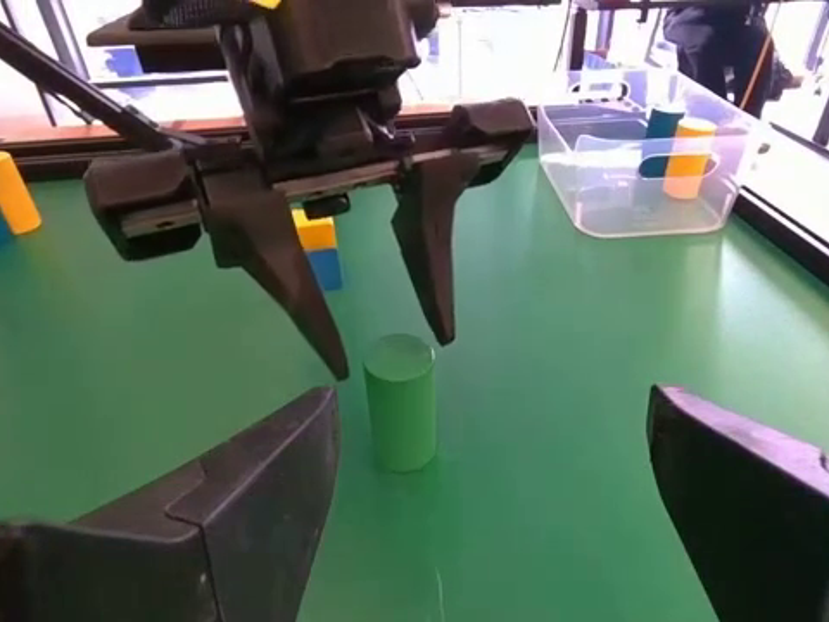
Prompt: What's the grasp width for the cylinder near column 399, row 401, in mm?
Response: About 29 mm

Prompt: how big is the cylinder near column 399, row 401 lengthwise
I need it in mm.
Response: About 65 mm

